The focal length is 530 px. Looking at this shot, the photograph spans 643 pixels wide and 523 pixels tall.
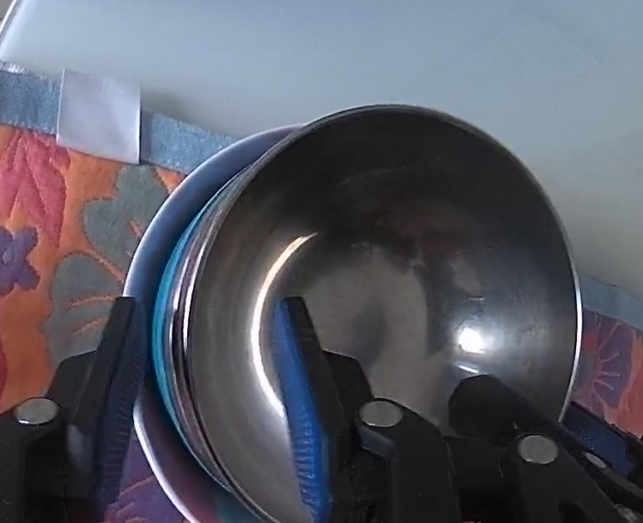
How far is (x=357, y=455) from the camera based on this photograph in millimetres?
80

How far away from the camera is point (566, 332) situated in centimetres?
13.7

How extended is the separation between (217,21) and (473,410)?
0.594ft

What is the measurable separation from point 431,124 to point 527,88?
18.6 cm

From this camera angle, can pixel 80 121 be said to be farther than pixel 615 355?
No

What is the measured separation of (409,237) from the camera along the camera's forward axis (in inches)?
5.70

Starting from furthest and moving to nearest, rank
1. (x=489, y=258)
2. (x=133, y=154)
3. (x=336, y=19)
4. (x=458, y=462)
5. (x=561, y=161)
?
(x=561, y=161)
(x=336, y=19)
(x=133, y=154)
(x=489, y=258)
(x=458, y=462)

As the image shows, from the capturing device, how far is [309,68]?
0.220 m

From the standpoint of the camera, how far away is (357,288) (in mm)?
146

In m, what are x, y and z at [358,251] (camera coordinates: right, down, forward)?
(0.010, -0.003, 0.144)

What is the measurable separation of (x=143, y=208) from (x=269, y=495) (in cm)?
11.3

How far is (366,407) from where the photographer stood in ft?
0.278

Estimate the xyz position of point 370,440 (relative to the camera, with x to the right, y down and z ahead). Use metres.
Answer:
(0.009, 0.028, 0.080)

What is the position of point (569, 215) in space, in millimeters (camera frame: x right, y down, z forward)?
(143, -20, 277)

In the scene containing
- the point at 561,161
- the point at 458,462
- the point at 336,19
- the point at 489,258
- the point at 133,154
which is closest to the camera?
the point at 458,462

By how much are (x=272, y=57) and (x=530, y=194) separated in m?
0.132

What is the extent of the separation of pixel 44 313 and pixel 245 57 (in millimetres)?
132

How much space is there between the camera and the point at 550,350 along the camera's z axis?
0.139 meters

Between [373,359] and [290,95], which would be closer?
[373,359]

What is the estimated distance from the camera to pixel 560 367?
13.6cm

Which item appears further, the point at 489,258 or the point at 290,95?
the point at 290,95

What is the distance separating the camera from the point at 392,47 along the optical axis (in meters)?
0.239

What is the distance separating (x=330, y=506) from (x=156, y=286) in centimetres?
7.9
